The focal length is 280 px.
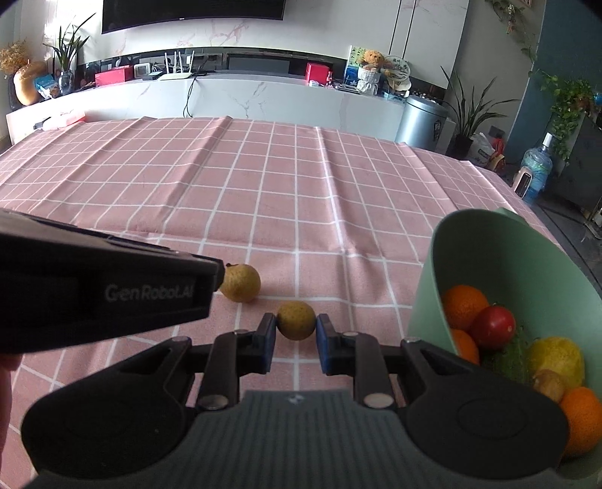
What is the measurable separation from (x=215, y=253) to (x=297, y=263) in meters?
0.066

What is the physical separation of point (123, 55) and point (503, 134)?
3043 millimetres

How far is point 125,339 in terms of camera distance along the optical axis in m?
0.152

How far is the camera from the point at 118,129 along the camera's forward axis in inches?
16.21

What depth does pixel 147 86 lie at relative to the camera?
129.8 cm

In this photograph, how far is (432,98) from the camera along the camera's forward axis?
1.605 metres

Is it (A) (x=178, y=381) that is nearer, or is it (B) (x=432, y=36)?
(A) (x=178, y=381)

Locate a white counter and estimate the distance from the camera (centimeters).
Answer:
(263, 98), 143.7 centimeters

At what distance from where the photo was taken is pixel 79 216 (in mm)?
227

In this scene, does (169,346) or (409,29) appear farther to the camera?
(409,29)

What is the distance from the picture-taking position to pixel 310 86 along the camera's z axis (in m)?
1.402

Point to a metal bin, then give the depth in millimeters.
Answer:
(421, 120), 1301 millimeters

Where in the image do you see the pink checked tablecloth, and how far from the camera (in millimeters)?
(263, 181), 313 millimeters

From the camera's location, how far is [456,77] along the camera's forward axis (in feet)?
4.889

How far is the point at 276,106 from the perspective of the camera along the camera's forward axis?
1.476 m

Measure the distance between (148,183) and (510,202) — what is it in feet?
1.951

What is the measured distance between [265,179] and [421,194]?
21.0 centimetres

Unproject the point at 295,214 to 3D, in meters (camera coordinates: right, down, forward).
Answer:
(-0.001, -0.037, 0.273)

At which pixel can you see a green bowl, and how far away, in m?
[500,241], 0.184 m

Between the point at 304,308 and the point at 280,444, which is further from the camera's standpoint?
the point at 304,308

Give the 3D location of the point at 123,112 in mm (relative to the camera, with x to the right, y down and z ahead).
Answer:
(-1100, -894, 1380)
